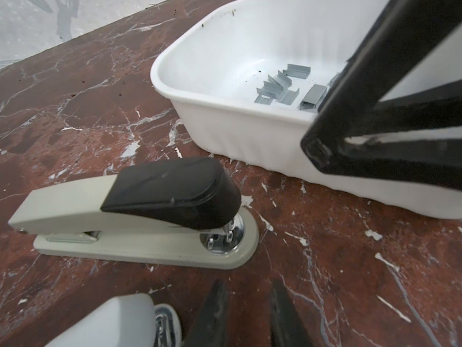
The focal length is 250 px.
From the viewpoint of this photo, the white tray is 0.269 m away.
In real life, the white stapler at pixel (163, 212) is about 0.146 m long.
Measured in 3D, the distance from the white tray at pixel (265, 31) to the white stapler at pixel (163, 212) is 0.222 m.
